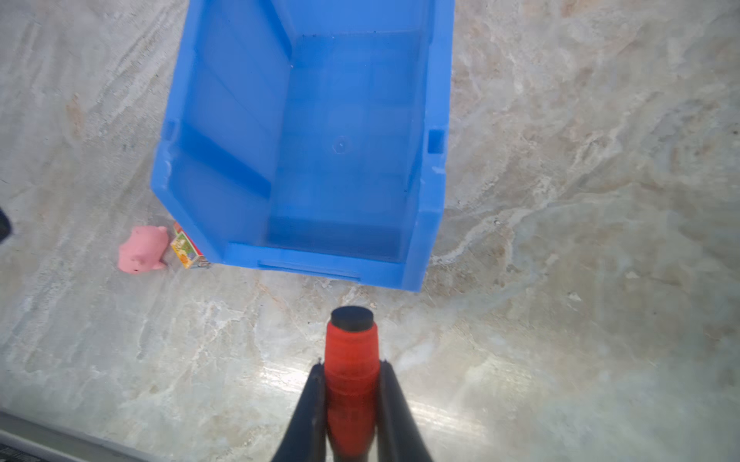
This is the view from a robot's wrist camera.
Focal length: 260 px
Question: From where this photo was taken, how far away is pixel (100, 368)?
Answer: Around 25.6 centimetres

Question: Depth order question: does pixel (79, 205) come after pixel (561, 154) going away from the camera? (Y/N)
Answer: Y

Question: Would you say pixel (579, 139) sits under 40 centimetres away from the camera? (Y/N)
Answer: Y

